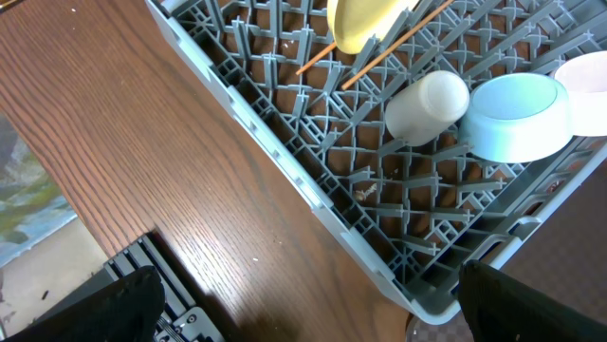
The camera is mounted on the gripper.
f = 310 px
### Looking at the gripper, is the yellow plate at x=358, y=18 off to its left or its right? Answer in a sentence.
Relative to the gripper, the yellow plate at x=358, y=18 is on the right.

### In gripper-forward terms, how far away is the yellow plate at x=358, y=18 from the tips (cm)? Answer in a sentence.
The approach depth from the fingertips to the yellow plate at x=358, y=18 is about 34.4 cm.

